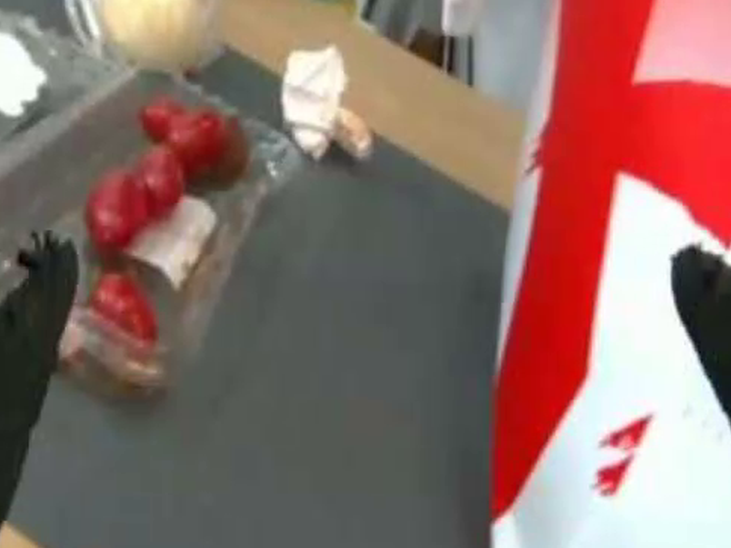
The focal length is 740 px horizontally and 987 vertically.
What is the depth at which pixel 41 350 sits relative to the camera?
0.109m

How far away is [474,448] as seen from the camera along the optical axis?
0.350m

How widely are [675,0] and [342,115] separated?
0.293 m

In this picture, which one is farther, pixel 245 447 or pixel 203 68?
pixel 203 68

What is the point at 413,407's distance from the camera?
35.5 centimetres

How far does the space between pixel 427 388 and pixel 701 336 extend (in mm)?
252

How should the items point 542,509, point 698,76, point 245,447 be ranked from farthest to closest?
point 245,447 → point 542,509 → point 698,76

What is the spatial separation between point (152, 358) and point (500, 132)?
50.2cm

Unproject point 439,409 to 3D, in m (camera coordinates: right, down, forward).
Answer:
(0.036, 0.049, 0.362)

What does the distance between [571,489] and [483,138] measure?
46.5 cm

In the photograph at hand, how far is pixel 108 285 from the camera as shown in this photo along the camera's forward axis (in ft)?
0.925

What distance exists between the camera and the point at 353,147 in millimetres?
499

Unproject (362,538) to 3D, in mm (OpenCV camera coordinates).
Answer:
(-2, 75, 280)

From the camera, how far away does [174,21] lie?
1.557ft

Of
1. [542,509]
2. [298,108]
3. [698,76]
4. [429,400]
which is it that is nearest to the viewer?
[698,76]

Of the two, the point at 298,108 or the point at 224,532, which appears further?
the point at 298,108

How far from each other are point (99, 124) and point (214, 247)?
0.296ft

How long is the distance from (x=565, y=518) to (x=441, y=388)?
14.3cm

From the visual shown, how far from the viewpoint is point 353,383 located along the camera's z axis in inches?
13.69

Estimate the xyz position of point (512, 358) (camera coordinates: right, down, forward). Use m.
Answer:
(0.056, 0.024, 0.286)

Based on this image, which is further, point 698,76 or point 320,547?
point 320,547

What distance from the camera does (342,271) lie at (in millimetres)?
413

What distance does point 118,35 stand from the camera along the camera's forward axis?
0.467 m
